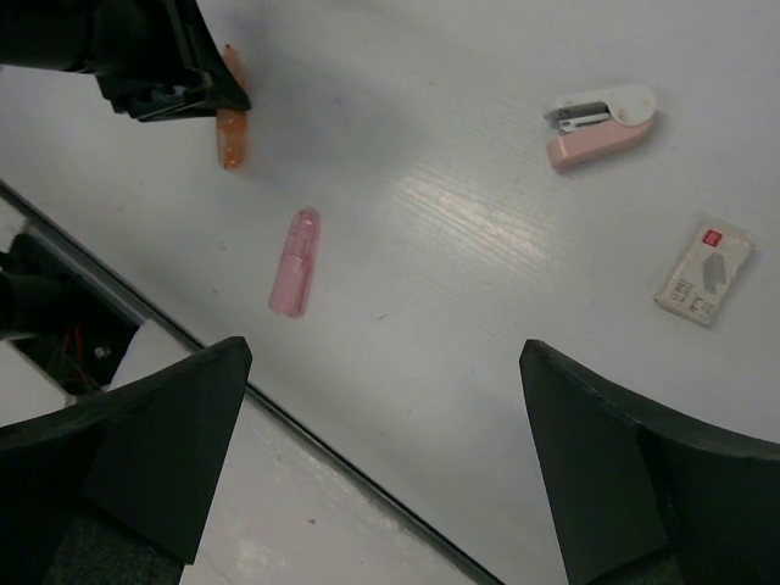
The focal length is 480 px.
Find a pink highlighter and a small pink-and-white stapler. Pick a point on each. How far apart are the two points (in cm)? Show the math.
Pink highlighter: at (296, 265), depth ≈ 38.3 cm
Small pink-and-white stapler: at (600, 122), depth ≈ 29.6 cm
Gap across the image ≈ 22.4 cm
Depth gap = 38.3 - 29.6 = 8.7 cm
Distance = √(gap across the image² + depth gap²) = √(22.4² + 8.7²) = 24.0 cm
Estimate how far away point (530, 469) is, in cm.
32.2
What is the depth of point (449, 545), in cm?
34.1
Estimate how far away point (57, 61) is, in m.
0.258
